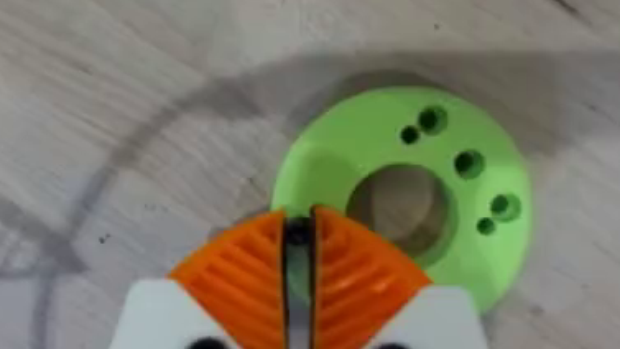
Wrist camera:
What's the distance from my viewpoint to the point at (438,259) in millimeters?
207 millimetres.
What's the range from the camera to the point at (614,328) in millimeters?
228 millimetres.
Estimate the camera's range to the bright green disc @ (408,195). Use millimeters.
216 millimetres.
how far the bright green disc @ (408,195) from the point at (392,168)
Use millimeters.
11 millimetres.
